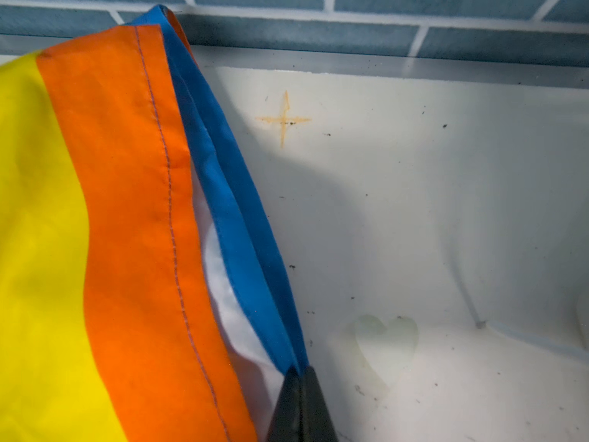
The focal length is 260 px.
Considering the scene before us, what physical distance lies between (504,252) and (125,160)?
19.1 centimetres

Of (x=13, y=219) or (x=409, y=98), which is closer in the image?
(x=13, y=219)

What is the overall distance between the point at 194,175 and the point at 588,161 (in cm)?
22.1

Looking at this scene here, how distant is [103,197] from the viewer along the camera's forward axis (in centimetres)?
9.9

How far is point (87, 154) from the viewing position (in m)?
0.104

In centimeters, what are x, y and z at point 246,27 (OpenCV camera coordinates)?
(-3.4, -12.8, 18.6)

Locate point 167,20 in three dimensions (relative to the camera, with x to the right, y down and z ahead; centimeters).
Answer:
(-7.3, -10.8, 15.3)

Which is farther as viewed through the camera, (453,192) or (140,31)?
(453,192)

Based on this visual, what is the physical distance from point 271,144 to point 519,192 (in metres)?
0.149

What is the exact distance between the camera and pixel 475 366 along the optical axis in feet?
0.427

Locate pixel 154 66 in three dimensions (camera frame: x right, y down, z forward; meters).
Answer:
(-0.062, -0.063, 0.116)

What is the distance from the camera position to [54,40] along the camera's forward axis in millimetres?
210

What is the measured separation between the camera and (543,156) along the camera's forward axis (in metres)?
0.154

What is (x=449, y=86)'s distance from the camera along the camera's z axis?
0.550 feet

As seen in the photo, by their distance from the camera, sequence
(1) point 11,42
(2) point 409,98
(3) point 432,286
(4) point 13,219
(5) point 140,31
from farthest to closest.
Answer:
1. (1) point 11,42
2. (2) point 409,98
3. (3) point 432,286
4. (5) point 140,31
5. (4) point 13,219

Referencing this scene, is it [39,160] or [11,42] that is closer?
[39,160]

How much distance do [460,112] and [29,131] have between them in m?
0.219

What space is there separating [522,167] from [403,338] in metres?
0.118

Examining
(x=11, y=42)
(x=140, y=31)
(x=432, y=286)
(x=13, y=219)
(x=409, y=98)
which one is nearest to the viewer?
(x=13, y=219)

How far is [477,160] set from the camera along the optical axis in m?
0.156

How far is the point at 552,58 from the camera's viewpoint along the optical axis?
17.5 centimetres

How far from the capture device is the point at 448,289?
140 millimetres

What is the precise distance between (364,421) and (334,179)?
0.122 meters
